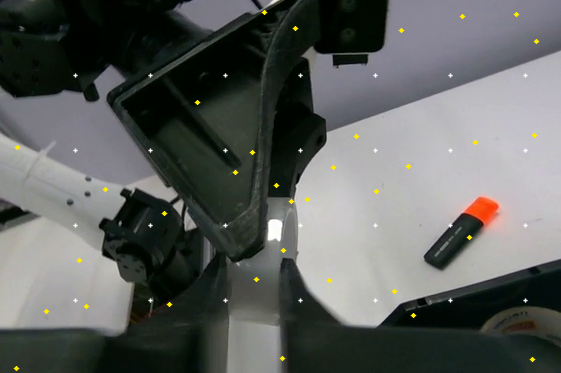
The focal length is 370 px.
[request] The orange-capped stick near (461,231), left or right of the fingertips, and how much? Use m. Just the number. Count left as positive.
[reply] -0.216
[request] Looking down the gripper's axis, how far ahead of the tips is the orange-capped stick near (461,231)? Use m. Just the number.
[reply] 0.168
